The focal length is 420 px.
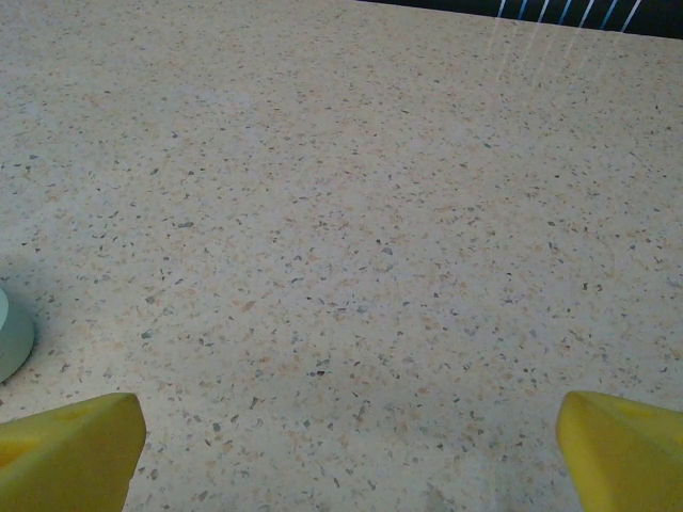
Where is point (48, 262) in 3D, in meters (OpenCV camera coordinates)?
(-0.137, 0.001, 0.192)

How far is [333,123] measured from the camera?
0.263m

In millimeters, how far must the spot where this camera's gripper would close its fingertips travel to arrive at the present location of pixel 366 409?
69

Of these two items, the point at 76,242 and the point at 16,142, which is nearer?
the point at 76,242

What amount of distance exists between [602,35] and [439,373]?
35.0 centimetres

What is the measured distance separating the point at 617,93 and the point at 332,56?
8.24 inches

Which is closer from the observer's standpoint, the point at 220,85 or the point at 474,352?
the point at 474,352

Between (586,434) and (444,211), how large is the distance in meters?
0.151

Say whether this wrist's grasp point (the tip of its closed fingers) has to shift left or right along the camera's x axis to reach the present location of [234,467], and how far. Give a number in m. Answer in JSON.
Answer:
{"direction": "left", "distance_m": 0.039}

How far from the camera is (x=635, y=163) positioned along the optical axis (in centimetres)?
25.1

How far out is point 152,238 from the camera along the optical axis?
20.3cm

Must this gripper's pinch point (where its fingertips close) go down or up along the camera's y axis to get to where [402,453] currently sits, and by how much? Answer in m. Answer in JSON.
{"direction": "down", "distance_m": 0.035}

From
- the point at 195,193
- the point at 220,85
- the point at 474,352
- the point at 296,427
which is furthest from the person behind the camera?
the point at 220,85

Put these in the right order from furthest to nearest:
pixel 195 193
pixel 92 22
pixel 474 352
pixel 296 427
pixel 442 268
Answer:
pixel 92 22, pixel 195 193, pixel 442 268, pixel 474 352, pixel 296 427

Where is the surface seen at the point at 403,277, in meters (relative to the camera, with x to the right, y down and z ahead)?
(0.028, 0.008, 0.195)

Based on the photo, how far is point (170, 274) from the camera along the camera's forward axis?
0.191 m

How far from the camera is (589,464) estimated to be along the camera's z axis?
0.082 m

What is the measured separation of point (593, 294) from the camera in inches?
7.58

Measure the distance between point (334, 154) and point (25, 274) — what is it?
0.166 m

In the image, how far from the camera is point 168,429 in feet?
0.496

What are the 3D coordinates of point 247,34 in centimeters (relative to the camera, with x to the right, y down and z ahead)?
(-7.6, -17.9, 32.9)

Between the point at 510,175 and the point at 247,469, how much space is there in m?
0.202

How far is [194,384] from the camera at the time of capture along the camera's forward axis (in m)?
0.161

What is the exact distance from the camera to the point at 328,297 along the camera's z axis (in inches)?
7.37

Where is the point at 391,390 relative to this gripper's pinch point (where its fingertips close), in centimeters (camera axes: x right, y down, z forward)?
(1.7, 1.6, 7.0)

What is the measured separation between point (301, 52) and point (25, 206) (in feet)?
0.694

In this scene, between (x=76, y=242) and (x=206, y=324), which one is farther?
(x=76, y=242)
